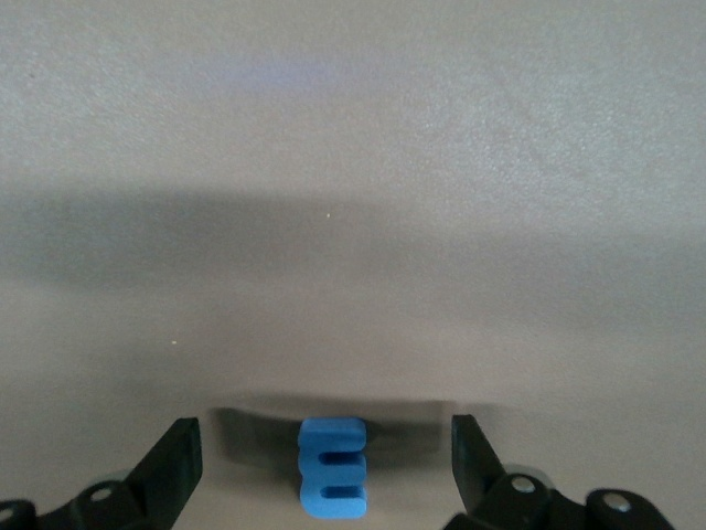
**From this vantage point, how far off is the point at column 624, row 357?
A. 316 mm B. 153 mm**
B.

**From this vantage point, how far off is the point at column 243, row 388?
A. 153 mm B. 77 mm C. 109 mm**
A.

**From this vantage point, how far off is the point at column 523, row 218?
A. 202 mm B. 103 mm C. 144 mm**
C.

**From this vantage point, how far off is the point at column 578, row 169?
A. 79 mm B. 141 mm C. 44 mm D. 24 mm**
B.

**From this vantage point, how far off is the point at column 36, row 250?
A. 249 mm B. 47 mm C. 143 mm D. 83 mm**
C.

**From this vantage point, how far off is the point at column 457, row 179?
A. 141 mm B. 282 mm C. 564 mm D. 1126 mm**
A.

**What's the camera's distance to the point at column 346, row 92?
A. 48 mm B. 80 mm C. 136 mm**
C.

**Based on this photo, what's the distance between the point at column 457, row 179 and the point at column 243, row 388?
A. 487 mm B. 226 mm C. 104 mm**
C.

